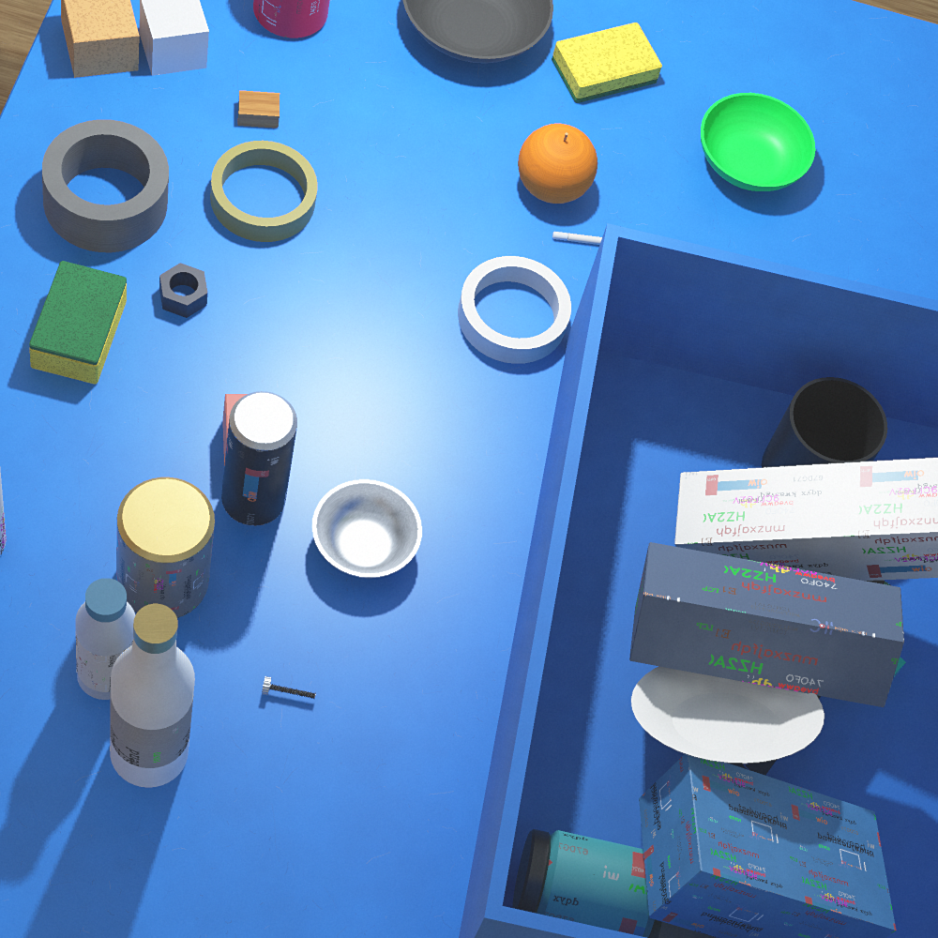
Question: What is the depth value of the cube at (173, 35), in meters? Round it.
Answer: The depth is 2.0 m.

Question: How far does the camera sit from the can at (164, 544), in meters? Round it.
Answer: Approximately 1.6 m.

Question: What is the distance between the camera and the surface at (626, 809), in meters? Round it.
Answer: The surface at (626, 809) sits about 1.7 m away.

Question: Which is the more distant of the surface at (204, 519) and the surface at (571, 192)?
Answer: It's the surface at (571, 192).

